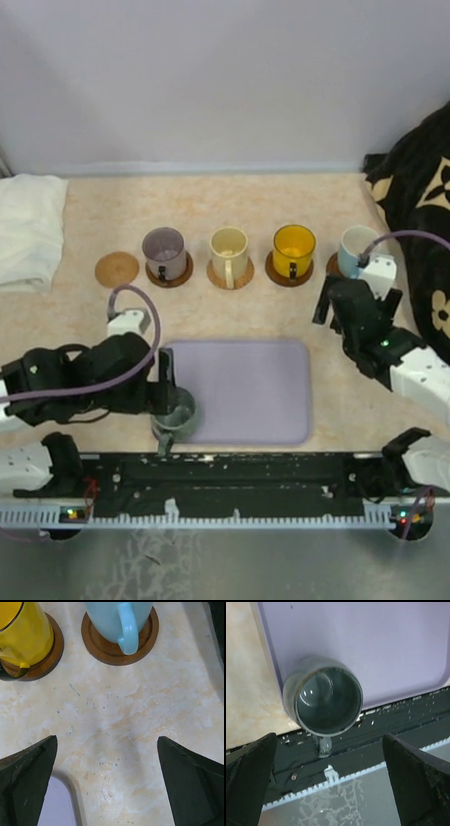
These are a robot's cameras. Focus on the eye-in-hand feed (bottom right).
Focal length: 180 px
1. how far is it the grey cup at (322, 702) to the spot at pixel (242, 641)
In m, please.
Close to 0.135 m.
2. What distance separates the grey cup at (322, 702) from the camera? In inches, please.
That's 10.8 in.
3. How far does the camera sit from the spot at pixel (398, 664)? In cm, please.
Approximately 31.0 cm.
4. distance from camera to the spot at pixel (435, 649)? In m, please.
Roughly 0.324 m from the viewpoint.
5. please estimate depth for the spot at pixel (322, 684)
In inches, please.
Somewhere near 10.6 in.
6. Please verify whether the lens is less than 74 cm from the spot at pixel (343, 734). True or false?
true
